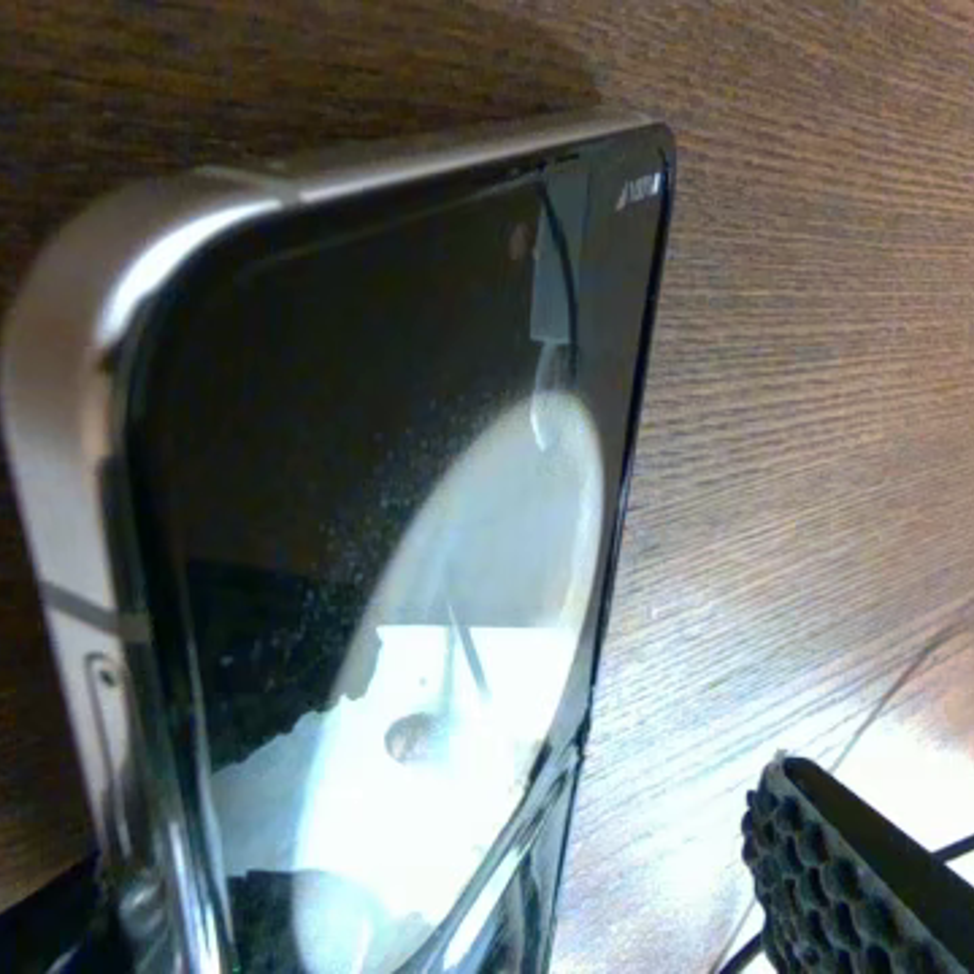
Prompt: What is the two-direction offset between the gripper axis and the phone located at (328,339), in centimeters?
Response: Left by 1.4cm / up by 5.4cm.

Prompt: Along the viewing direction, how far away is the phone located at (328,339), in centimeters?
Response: 6.2cm.

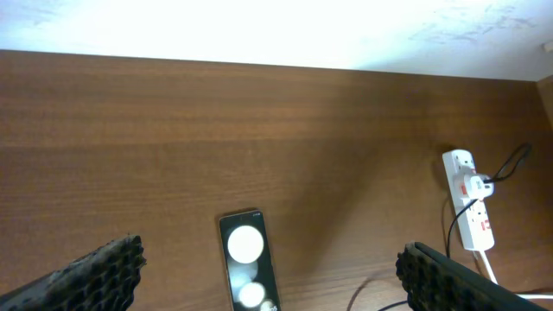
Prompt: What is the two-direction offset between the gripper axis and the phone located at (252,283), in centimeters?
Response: Left by 3.7cm / down by 28.8cm.

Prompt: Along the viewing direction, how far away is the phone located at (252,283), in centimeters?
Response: 42.4cm.

